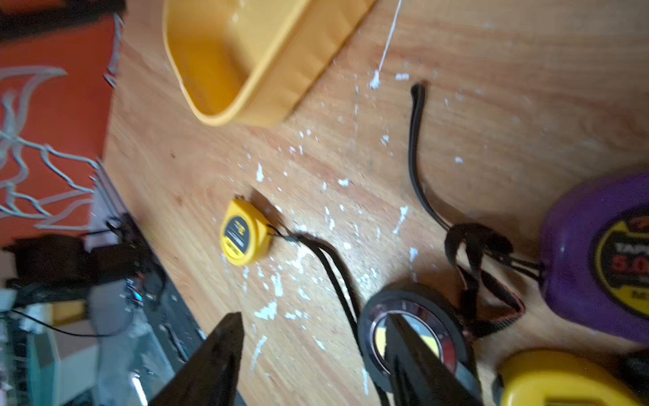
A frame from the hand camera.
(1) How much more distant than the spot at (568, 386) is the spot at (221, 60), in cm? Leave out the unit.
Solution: 14.7
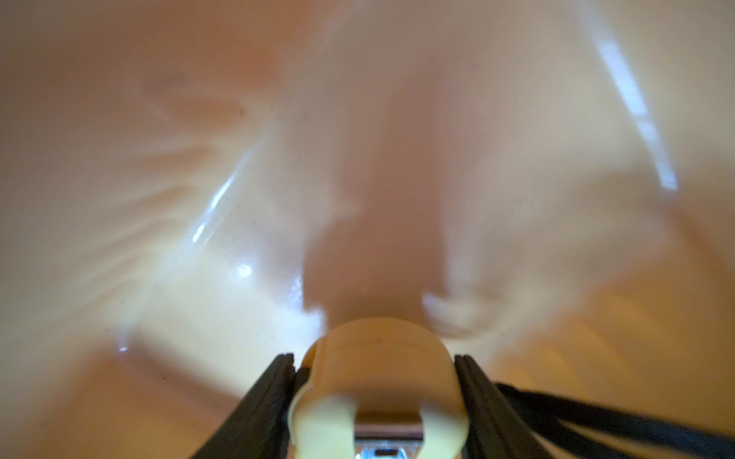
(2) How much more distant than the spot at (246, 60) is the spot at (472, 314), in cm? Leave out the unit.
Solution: 3.8
